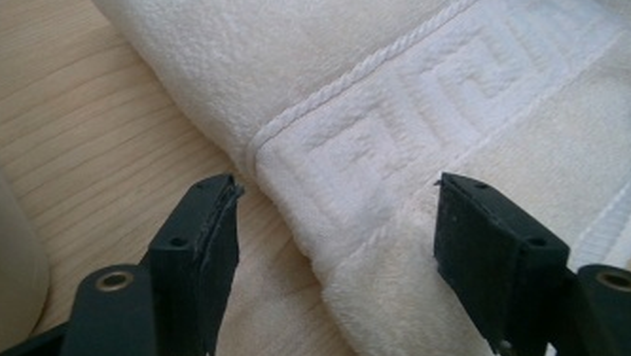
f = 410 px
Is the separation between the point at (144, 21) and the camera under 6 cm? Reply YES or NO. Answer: NO.
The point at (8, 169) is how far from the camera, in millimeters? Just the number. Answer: 145
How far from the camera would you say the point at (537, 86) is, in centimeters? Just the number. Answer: 14.4
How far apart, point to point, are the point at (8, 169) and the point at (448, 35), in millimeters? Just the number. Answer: 164
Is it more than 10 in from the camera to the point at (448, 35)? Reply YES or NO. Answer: NO.
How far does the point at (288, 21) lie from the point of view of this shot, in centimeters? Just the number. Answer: 12.6
